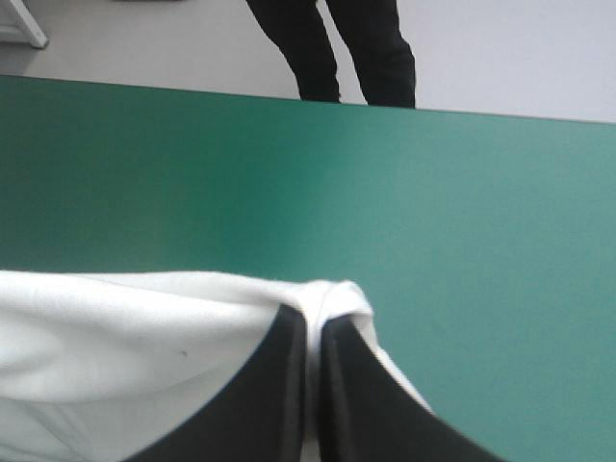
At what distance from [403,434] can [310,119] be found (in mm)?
586

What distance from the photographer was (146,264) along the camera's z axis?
54.3cm

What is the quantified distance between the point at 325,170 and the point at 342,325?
488 mm

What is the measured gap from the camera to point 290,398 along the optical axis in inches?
2.99

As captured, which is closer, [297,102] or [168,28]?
[297,102]

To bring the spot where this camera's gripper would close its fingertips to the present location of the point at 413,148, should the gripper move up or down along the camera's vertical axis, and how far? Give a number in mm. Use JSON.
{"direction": "up", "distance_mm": 106}

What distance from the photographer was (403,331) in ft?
1.545

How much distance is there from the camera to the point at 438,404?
43.4 centimetres

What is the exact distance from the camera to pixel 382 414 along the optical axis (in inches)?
2.82

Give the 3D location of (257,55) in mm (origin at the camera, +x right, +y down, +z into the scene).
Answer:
(-170, -528, 1640)

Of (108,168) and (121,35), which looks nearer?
(108,168)

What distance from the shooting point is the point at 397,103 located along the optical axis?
3.729 ft

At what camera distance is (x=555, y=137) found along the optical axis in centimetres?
57.4

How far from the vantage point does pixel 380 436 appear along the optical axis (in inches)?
2.56

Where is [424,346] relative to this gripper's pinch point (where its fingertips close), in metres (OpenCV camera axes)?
(0.113, 0.102, 0.339)

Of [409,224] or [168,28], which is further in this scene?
[168,28]

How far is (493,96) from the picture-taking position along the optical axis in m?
1.392

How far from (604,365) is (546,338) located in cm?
5.2

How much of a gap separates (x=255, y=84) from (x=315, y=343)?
1.537m

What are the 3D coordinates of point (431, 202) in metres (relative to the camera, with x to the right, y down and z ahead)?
(0.143, -0.007, 0.545)

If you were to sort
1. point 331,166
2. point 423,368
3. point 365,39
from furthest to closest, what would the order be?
point 365,39 > point 331,166 > point 423,368

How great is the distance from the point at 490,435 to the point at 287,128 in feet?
1.358

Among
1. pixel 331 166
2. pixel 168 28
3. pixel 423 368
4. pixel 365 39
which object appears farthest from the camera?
pixel 168 28

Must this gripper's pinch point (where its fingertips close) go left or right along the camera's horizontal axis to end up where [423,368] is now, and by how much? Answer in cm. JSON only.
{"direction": "right", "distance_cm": 10.9}

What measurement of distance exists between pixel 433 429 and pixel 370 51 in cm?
99.9

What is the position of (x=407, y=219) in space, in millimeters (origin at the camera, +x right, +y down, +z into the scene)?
(114, 13, 536)

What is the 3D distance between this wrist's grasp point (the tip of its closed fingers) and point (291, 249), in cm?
41.1
